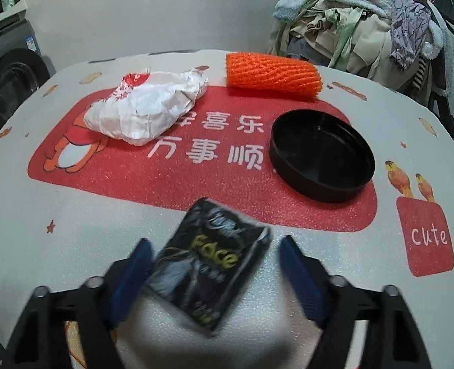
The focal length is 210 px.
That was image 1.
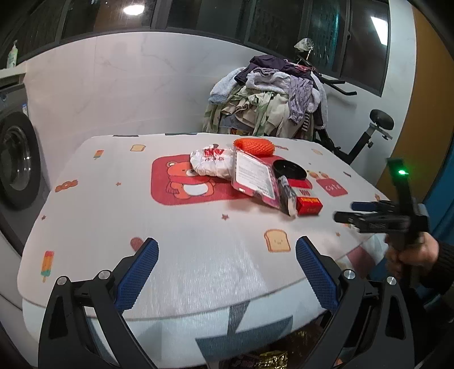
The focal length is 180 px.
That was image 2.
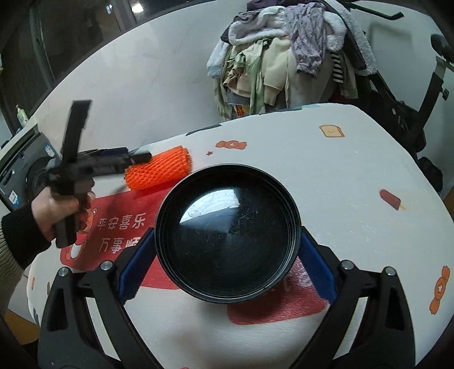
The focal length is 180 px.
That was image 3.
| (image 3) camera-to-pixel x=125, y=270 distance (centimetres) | 6.5 |
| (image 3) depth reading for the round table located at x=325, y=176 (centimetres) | 20.7 |
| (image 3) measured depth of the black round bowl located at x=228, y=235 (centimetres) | 11.5 |
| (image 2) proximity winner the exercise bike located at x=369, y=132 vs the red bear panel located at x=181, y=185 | red bear panel |
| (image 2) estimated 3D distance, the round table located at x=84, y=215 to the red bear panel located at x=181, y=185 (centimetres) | 19.6 |
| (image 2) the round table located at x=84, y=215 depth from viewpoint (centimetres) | 22.1 |
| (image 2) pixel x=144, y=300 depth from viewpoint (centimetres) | 15.4 |
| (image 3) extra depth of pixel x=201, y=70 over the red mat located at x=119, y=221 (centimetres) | 61.0 |
